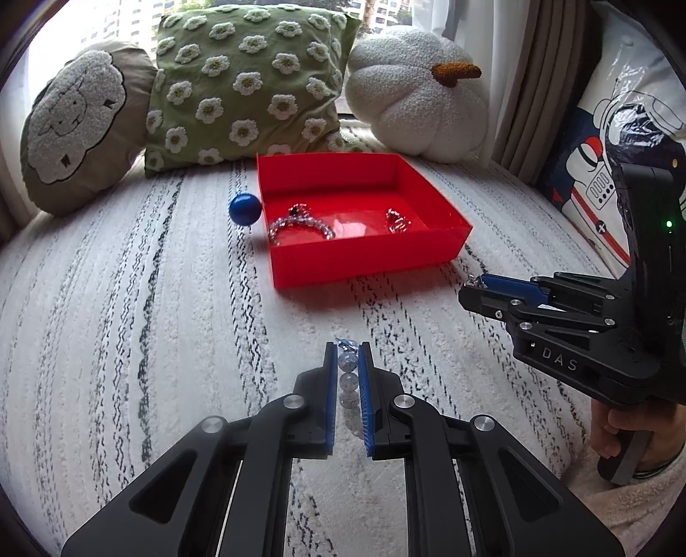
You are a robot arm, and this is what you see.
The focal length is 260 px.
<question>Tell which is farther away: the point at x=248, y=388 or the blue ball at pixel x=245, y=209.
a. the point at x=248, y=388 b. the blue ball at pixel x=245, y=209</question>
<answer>b.</answer>
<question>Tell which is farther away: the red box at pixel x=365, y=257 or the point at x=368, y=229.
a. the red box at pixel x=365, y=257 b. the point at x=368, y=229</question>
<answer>b.</answer>
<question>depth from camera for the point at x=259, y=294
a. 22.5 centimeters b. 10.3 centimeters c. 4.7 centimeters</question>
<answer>a.</answer>
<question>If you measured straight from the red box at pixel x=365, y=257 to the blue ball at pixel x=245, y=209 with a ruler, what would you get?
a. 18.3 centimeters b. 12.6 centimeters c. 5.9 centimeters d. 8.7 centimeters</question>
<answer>b.</answer>
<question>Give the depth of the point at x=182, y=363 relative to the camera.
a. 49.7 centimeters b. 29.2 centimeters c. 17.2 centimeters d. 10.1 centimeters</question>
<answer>c.</answer>
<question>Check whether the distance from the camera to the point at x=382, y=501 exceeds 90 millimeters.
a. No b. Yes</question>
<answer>b.</answer>
